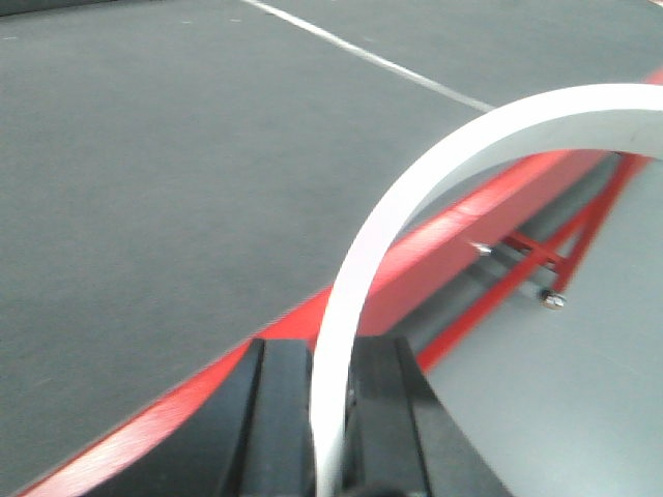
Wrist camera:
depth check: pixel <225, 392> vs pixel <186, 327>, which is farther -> Pixel <186, 327>
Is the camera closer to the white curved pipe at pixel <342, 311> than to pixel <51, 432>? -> Yep
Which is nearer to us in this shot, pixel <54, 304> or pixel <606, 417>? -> Pixel <54, 304>
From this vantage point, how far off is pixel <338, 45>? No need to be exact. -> 100 cm
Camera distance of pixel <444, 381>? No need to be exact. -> 132 cm
